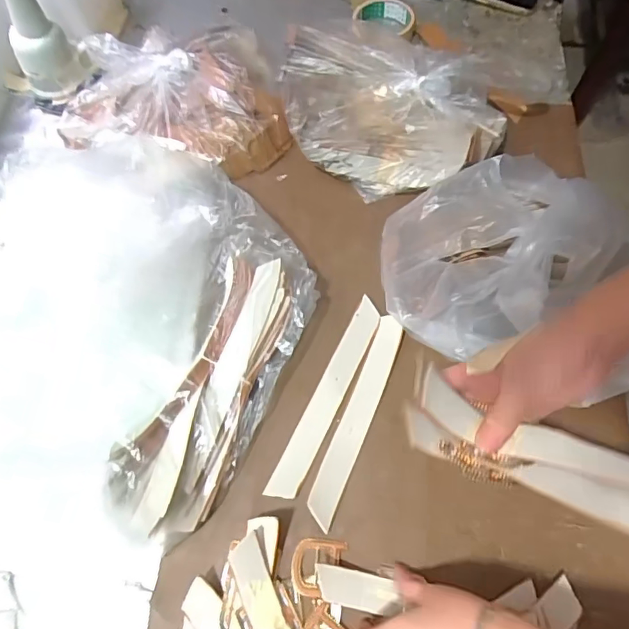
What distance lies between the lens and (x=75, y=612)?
44.9 cm

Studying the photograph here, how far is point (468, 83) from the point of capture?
2.002 ft

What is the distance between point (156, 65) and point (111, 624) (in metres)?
0.636

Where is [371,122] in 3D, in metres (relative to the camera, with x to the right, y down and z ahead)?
(0.071, -0.240, 0.613)

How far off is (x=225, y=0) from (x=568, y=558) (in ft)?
2.907

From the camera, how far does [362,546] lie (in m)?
0.469

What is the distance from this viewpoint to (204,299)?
1.697 feet

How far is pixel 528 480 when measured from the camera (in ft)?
1.186

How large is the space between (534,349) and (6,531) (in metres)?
0.504

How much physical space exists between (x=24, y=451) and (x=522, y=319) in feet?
1.625

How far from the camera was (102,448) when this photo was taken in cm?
48.9

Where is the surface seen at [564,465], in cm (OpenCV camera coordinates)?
(18.1, 10.9, 35.5)

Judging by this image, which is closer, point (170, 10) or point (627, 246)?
point (627, 246)

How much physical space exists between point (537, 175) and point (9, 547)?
64.8 cm

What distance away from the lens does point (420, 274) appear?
492 mm

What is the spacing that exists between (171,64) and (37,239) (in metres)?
0.282

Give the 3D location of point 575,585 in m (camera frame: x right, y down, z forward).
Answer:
(0.241, 0.250, 0.453)

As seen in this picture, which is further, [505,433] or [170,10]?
[170,10]

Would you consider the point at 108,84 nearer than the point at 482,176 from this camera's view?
No

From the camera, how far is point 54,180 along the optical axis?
1.882 ft

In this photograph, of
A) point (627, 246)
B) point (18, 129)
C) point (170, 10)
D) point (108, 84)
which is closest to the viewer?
point (627, 246)

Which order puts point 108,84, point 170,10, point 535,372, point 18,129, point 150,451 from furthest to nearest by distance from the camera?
1. point 170,10
2. point 18,129
3. point 108,84
4. point 150,451
5. point 535,372

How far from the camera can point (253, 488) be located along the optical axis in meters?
0.488
